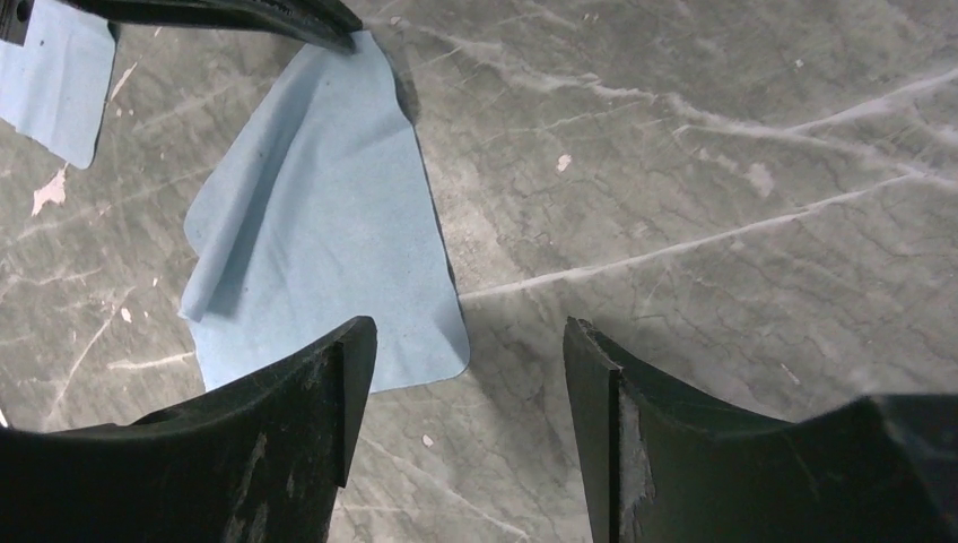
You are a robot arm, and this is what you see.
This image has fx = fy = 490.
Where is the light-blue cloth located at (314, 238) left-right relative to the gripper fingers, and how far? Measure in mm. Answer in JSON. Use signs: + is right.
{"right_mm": -62}

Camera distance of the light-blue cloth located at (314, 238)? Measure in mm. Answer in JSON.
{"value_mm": 190}

